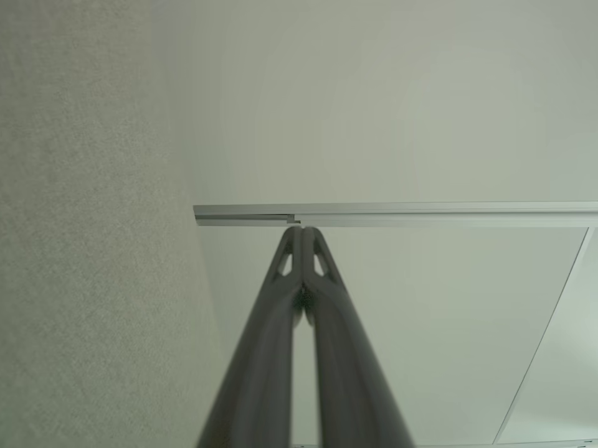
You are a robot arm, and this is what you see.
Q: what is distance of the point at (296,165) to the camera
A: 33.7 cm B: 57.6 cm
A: B: 57.6 cm
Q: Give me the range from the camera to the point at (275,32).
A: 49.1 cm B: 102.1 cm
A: A: 49.1 cm
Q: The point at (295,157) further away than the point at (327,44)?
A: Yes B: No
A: A: Yes
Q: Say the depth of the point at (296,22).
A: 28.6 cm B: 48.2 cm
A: B: 48.2 cm
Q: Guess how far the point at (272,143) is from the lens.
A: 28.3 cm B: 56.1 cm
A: B: 56.1 cm
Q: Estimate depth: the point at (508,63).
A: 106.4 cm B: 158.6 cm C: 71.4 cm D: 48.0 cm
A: D: 48.0 cm
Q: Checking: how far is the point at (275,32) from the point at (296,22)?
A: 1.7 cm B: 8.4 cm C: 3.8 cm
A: C: 3.8 cm
